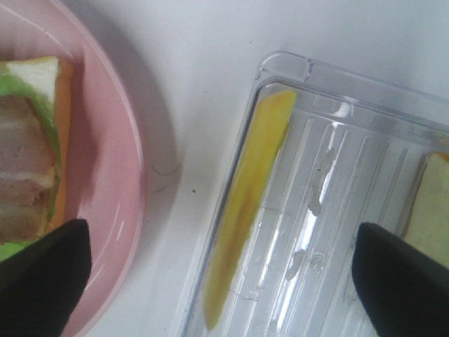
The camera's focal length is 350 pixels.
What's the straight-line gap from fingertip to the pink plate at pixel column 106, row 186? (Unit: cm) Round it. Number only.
10
